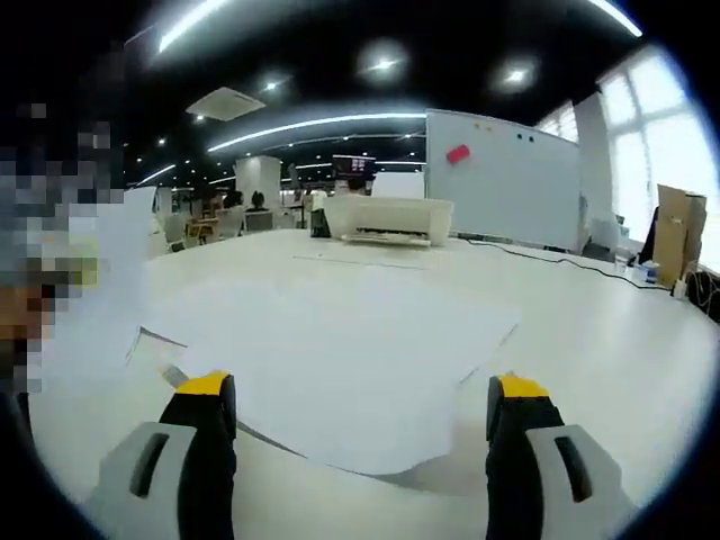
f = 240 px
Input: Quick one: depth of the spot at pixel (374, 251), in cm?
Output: 59.9 centimetres.
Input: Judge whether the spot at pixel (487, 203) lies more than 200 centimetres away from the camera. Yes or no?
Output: No.
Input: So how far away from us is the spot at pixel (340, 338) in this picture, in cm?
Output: 20.6 centimetres.
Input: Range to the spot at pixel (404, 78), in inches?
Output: 97.0 inches.
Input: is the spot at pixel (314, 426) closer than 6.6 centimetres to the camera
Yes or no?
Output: No.
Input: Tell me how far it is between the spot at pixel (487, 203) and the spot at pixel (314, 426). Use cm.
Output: 111.2 centimetres.
